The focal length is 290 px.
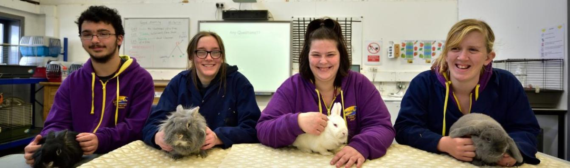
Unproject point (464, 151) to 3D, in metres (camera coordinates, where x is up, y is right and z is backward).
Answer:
(-0.28, 0.76, -1.24)

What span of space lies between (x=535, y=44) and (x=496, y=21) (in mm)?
720

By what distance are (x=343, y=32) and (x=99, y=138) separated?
13.1ft

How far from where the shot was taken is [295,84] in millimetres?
1535

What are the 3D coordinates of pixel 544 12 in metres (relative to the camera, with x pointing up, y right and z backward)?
(0.80, 2.92, -3.29)

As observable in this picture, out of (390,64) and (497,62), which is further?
(390,64)

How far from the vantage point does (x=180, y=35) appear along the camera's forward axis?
5148mm

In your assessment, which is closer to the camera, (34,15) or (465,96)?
(465,96)

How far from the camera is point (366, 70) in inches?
195

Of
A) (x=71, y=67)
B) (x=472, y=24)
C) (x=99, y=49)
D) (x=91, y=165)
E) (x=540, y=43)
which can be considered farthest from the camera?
(x=71, y=67)

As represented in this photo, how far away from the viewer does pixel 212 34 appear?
1.69 meters

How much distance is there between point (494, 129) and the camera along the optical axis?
117cm

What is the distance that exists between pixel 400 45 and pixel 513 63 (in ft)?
5.22

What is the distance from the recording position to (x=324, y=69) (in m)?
1.42

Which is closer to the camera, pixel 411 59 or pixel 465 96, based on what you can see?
pixel 465 96

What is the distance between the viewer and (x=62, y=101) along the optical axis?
5.77 ft

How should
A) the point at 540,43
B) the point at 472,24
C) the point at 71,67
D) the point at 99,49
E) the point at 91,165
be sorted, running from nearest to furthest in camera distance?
the point at 91,165 < the point at 472,24 < the point at 99,49 < the point at 540,43 < the point at 71,67

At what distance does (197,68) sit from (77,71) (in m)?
0.81

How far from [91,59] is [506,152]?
222 cm

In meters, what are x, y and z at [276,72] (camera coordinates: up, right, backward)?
(0.20, -0.15, -4.99)

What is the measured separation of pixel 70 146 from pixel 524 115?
215cm

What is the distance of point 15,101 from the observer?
386 cm

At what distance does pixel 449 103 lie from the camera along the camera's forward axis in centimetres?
151
